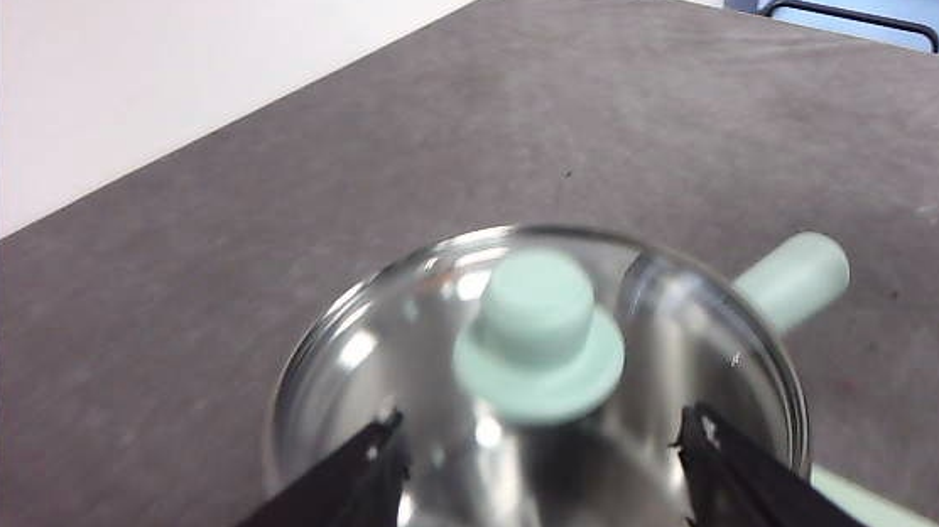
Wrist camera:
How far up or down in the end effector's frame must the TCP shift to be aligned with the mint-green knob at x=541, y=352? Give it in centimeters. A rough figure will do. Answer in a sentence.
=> Shift 3 cm down.
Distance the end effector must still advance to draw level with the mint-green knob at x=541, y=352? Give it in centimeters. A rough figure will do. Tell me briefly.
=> 8 cm in the pointing direction.
